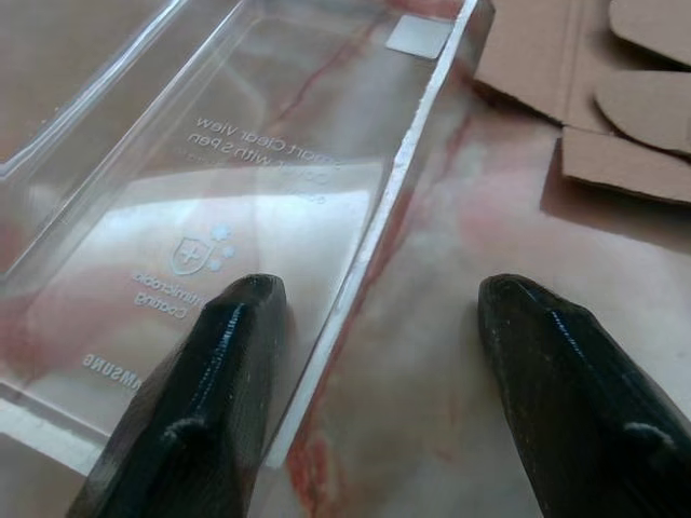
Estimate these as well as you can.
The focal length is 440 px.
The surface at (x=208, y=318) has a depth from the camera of 0.082 m.
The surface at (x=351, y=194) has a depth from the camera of 0.122 m.
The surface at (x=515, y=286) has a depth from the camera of 0.096 m.
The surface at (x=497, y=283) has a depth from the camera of 0.104 m.
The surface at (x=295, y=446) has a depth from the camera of 0.091 m.
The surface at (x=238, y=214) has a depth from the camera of 0.120 m.
